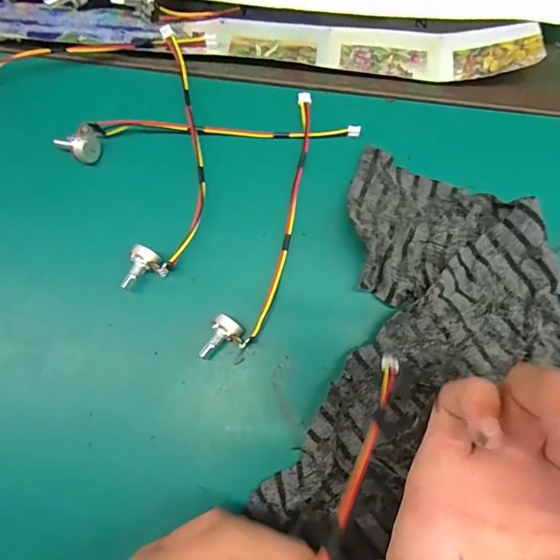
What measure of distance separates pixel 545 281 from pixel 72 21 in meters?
0.318

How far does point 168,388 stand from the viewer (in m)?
0.230

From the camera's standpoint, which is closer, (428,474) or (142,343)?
(428,474)

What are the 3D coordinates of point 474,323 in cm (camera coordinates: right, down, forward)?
(10.0, 2.3, 22.5)

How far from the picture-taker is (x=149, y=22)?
10.78 inches

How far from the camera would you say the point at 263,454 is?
0.726ft

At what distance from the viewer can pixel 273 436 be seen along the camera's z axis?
0.733 feet

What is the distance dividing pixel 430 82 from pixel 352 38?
0.183 feet

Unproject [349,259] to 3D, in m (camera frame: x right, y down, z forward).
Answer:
(0.040, -0.012, 0.251)

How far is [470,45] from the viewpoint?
0.264 metres

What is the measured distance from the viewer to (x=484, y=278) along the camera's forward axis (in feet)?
0.749

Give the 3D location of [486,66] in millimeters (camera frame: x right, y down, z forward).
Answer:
(121, -125, 255)

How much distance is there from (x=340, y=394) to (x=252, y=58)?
0.663 feet

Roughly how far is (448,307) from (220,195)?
0.143 m

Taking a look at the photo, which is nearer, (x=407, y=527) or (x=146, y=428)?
(x=407, y=527)

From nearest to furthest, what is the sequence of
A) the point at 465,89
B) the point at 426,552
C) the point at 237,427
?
the point at 426,552 → the point at 237,427 → the point at 465,89

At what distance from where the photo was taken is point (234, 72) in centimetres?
26.9

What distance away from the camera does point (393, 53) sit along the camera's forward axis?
0.267 meters

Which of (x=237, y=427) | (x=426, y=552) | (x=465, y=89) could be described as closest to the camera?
(x=426, y=552)

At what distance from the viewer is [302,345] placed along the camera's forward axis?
23.5 centimetres

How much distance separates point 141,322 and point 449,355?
0.544 feet

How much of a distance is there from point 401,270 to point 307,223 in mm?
60
